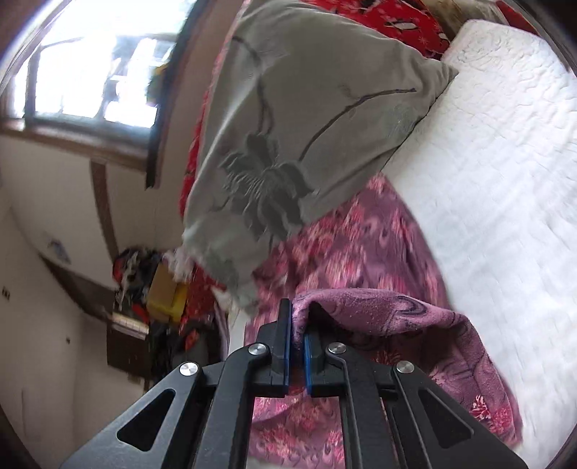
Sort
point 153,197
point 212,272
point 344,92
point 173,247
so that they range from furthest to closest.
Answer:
point 173,247, point 153,197, point 212,272, point 344,92

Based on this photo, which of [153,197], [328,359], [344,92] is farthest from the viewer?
[153,197]

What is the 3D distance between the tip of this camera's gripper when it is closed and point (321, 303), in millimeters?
34

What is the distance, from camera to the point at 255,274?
0.43 meters

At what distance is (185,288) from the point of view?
3.541ft

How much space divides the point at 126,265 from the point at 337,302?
122.9 centimetres

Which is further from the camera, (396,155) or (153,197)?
(153,197)

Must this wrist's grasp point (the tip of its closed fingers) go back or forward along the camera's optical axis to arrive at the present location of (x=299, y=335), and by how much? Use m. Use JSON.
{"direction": "back", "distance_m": 0.039}

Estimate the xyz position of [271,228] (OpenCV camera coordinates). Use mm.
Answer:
(-35, -25, 373)

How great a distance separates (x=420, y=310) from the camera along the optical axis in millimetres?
99

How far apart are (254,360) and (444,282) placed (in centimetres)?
16.0

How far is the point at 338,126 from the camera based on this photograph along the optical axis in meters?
0.24

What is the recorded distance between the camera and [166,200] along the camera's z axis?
831 mm

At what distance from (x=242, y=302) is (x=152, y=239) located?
797mm

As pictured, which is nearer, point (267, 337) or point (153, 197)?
point (267, 337)

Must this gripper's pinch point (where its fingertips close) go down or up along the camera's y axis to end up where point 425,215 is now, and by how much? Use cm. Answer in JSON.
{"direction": "up", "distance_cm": 6.4}

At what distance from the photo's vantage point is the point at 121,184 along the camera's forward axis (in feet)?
2.42

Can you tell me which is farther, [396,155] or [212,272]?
[212,272]

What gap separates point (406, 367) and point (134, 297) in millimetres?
1259

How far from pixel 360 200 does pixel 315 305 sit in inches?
7.78

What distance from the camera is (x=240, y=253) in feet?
1.45

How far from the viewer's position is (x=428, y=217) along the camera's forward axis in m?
0.19

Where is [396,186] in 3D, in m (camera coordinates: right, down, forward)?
(0.124, -0.068, 0.238)

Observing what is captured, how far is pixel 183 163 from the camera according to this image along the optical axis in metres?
0.71

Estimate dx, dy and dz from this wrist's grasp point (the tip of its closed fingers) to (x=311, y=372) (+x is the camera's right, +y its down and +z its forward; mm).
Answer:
(6, 8, -61)

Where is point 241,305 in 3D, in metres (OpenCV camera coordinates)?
(-0.128, 0.156, 0.534)

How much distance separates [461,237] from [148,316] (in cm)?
131.8
